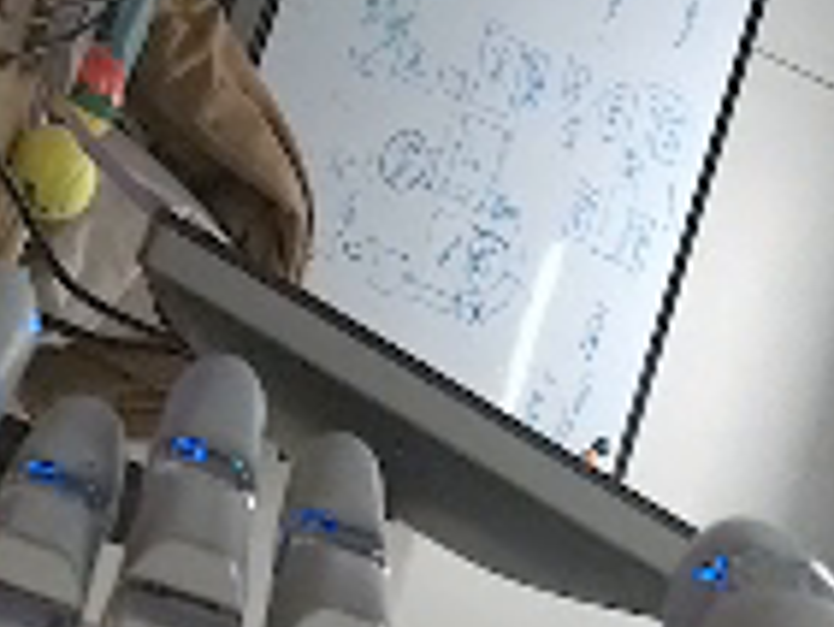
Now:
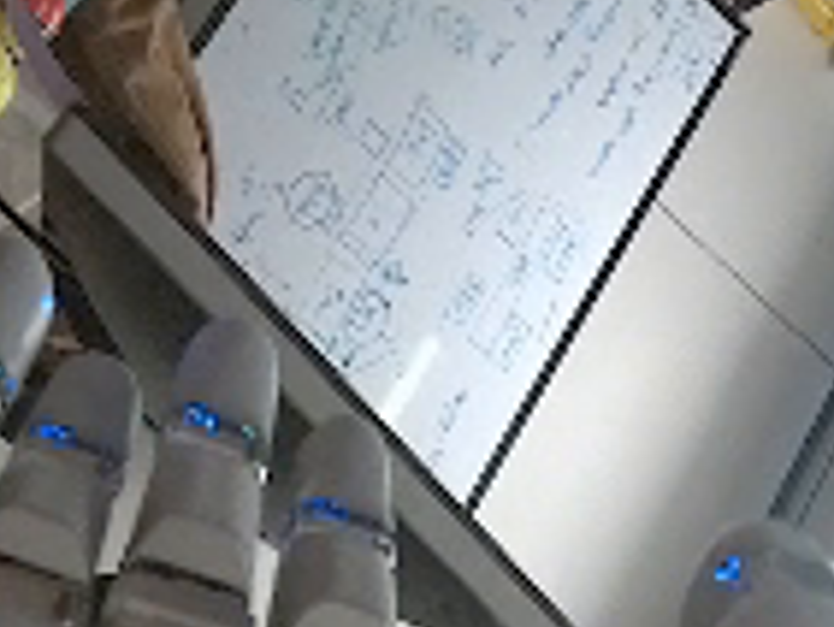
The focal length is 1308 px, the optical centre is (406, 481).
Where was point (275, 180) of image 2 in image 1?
[365, 154]
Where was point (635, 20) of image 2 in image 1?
out of view
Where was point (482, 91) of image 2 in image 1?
out of view
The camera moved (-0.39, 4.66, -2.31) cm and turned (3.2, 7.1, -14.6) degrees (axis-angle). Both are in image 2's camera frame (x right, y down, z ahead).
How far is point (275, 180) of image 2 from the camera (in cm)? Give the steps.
In image 1: (365, 154)
Lens distortion: small, but non-square pixels can throw off triangulation
Depth by eye ≈ 211.9 cm
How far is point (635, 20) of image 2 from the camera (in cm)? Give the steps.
In image 1: out of view, so can't triangulate
Depth by eye ≈ 236.0 cm
